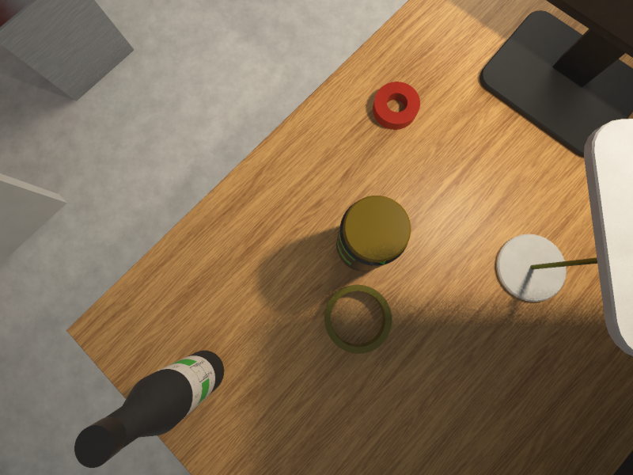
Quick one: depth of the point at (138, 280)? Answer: 50.5 cm
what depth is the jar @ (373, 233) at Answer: 35.8 cm
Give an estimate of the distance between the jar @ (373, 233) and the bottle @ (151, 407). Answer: 27.3 cm
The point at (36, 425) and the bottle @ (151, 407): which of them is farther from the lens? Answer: the point at (36, 425)
